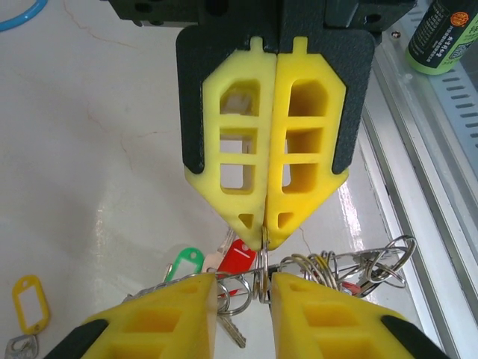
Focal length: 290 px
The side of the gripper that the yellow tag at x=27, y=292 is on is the left.
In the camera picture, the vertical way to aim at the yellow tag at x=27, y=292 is down.
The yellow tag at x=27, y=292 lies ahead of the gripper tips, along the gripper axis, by 4 inches.
